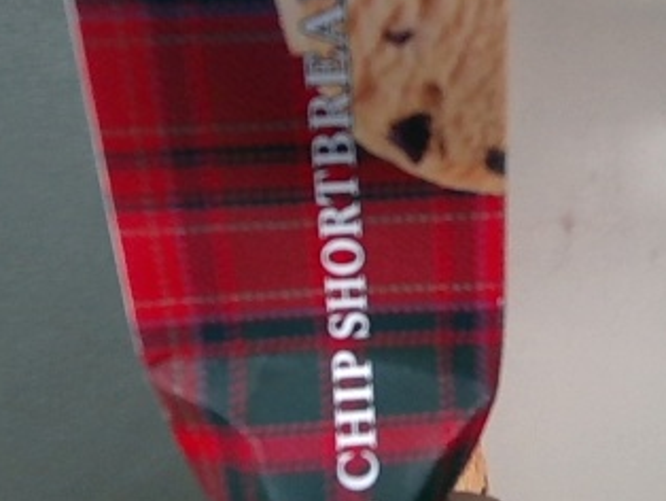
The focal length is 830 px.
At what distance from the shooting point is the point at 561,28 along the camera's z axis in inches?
7.95

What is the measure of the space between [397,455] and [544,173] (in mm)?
140

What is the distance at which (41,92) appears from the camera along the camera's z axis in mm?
224

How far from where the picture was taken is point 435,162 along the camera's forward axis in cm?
8.2

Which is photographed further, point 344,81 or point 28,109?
point 28,109

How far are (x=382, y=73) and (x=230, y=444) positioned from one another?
0.042 m

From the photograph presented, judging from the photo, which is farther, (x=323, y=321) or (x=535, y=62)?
(x=535, y=62)

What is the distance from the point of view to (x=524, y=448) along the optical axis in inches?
9.52

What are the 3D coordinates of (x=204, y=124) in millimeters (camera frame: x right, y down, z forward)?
(-12, -13, 82)

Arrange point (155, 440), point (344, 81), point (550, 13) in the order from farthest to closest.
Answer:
point (155, 440) → point (550, 13) → point (344, 81)

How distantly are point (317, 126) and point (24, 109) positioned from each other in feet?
0.545

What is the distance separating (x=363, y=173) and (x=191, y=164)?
17mm

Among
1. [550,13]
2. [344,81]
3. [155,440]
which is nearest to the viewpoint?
[344,81]

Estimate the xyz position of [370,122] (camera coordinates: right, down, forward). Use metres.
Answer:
(0.004, -0.013, 0.081)

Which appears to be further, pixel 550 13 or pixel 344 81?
pixel 550 13

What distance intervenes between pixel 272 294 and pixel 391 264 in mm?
13

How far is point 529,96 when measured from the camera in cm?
20.8

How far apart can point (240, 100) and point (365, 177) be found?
0.047ft

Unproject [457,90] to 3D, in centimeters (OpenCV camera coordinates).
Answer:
(1.2, -1.6, 7.9)

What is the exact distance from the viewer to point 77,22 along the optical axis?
7.9 cm

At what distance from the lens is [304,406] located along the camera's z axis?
0.090 metres

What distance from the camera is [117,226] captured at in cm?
8.6

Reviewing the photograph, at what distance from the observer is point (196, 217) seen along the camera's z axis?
86 millimetres
